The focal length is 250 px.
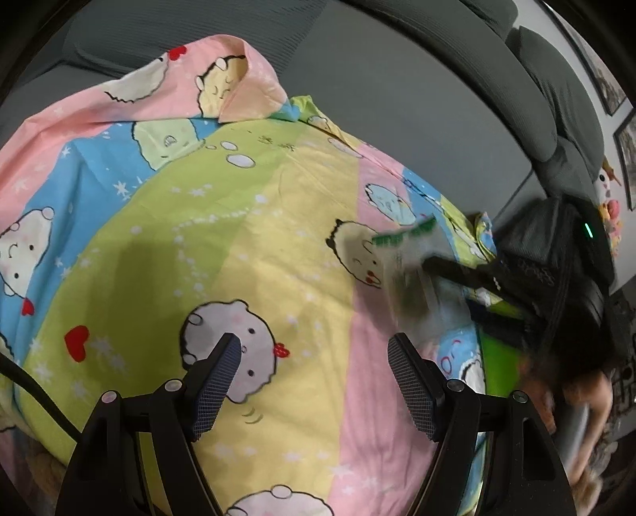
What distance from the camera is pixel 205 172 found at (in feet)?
0.787

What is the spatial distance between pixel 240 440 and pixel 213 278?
0.120m

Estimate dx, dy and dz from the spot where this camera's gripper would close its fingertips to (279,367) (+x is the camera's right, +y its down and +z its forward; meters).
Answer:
(-0.026, 0.035, 0.037)

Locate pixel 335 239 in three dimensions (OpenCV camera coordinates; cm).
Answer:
(2.3, -3.5, 27.0)

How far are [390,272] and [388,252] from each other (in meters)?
0.019

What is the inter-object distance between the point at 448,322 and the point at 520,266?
0.088 metres

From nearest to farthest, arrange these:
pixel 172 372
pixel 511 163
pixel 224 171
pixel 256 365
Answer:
pixel 172 372 < pixel 256 365 < pixel 224 171 < pixel 511 163

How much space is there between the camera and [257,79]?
0.278 m

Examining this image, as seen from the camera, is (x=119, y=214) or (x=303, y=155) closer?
(x=119, y=214)

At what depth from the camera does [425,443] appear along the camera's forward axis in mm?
176

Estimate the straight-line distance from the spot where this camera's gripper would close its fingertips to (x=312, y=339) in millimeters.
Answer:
65

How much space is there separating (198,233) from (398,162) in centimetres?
51.1

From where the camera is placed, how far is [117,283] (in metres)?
0.138

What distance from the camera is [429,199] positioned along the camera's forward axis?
51.4 cm

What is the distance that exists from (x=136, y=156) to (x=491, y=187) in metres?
0.803

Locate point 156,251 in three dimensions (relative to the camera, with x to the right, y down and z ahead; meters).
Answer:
(-0.128, -0.016, 0.167)

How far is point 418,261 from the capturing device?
0.197 metres

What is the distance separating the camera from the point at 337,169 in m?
0.375

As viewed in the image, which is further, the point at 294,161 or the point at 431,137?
the point at 431,137

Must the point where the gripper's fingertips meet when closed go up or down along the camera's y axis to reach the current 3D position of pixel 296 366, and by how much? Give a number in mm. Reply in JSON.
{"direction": "down", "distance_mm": 37}

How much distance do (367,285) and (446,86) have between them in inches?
21.66

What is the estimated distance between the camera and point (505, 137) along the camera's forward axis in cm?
44.4

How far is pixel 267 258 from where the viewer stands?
8.45 inches

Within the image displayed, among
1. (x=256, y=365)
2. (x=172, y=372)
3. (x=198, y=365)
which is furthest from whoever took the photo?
(x=256, y=365)

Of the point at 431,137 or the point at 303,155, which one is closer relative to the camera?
the point at 303,155

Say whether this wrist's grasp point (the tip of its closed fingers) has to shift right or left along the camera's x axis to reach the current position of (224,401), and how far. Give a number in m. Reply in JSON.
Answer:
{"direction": "left", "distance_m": 0.058}

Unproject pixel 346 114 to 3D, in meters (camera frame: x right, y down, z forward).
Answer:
(0.074, -0.369, 0.484)
